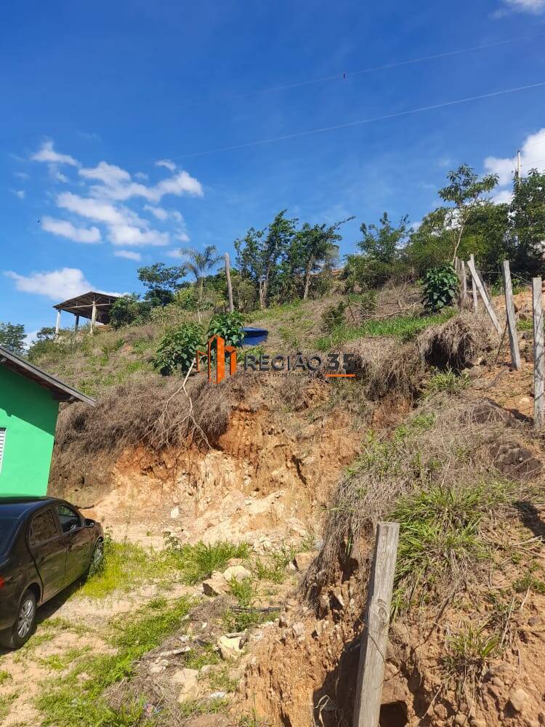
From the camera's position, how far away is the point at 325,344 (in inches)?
465

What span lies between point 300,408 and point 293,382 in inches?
27.0

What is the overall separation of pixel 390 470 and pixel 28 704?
4101 mm

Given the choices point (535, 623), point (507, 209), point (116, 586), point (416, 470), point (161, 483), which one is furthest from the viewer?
point (507, 209)

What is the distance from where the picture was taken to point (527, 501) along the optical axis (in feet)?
12.5

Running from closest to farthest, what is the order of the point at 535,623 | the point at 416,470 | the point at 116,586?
1. the point at 535,623
2. the point at 416,470
3. the point at 116,586

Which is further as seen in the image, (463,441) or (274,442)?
(274,442)

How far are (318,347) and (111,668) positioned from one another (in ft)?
29.1

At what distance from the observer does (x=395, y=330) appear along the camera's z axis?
436 inches

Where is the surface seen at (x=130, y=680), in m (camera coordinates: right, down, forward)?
(-1.37, 3.07, 4.19)

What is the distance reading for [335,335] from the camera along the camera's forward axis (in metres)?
13.0

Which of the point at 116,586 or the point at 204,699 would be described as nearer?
the point at 204,699

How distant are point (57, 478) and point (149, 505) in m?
3.19

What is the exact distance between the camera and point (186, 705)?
12.6 feet

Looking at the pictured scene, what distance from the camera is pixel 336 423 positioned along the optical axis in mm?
9633

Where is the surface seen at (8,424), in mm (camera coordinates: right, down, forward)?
(-5448, 1266, 8938)

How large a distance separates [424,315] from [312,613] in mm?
10533

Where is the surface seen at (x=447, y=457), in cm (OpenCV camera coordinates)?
(193, 103, 475)

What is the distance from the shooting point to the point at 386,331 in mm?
11391

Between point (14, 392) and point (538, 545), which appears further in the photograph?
point (14, 392)

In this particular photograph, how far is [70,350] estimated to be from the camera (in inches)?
984

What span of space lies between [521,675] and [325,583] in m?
2.07

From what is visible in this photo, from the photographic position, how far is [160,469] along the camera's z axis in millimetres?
11867
